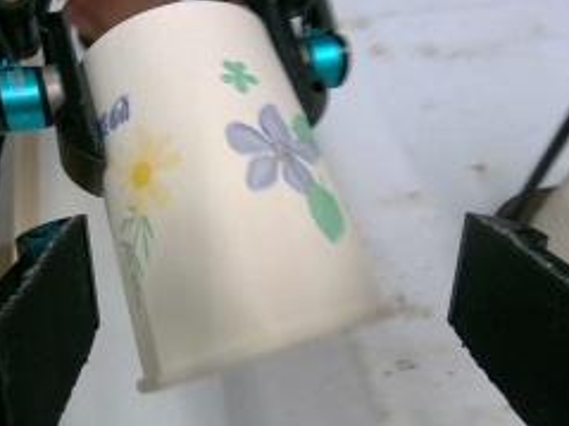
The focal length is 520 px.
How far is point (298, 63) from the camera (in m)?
0.148
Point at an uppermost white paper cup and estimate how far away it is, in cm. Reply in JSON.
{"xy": [246, 272], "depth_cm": 11.0}
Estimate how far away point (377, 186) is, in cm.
29.8
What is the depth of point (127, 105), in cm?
12.9
